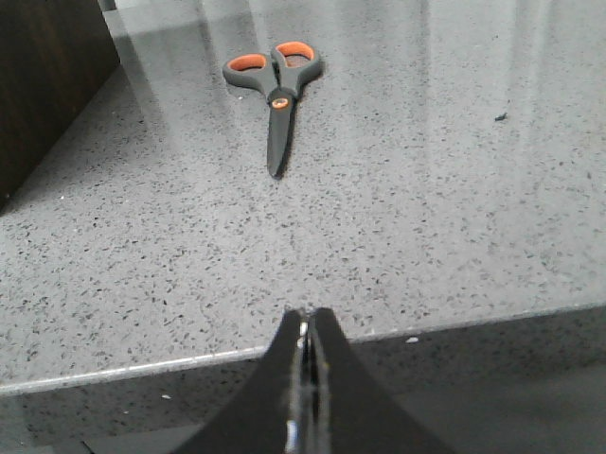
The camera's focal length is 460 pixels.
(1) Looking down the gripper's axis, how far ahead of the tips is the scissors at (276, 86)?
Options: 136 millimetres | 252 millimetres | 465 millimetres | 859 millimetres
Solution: 252 millimetres
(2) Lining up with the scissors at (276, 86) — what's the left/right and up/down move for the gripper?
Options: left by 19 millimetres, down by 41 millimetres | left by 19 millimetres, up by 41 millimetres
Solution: left by 19 millimetres, up by 41 millimetres
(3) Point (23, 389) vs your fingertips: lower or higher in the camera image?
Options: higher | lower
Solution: lower
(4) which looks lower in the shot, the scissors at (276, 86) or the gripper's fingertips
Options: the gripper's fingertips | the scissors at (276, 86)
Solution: the gripper's fingertips
